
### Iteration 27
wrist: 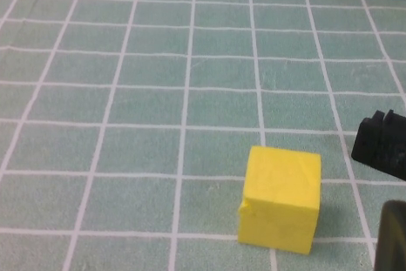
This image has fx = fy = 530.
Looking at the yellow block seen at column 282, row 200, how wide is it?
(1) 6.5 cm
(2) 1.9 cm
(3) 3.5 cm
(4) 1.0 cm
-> (3) 3.5 cm

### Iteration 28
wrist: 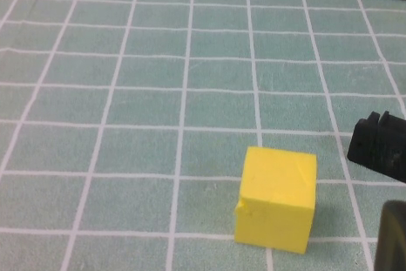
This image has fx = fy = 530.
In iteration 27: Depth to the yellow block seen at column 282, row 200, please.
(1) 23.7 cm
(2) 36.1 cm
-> (1) 23.7 cm
